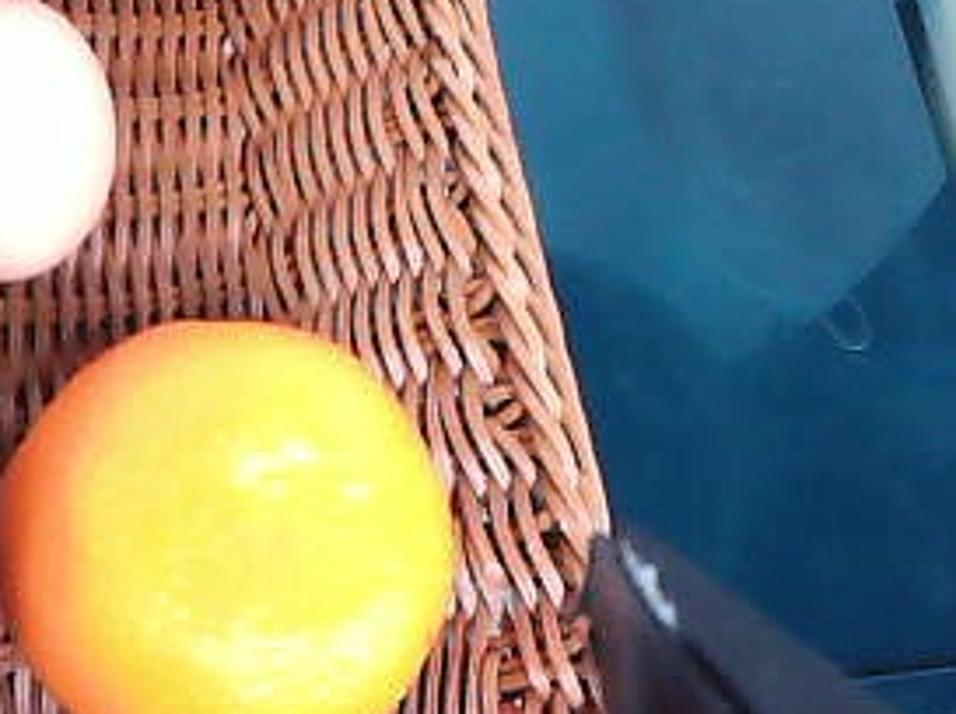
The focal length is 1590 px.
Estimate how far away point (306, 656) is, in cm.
24.8
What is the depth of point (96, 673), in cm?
24.9
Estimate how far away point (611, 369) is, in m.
0.372
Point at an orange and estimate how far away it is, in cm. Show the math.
Location: (222, 533)
Endpoints: (67, 389), (386, 708)
Apparent size = sqrt((386 - 67)^2 + (708 - 389)^2) = 451 px
Physical size: about 7.3 cm
Distance from the camera = focal length * physical size / apparent size = 1590 * 7.3 / 451 = 25.7 cm
